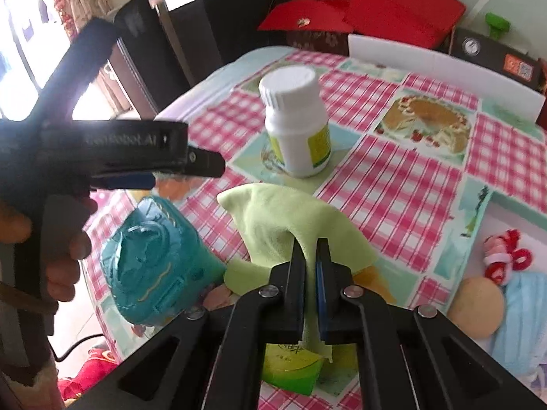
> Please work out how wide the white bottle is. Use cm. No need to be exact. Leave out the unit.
6
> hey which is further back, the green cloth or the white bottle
white bottle
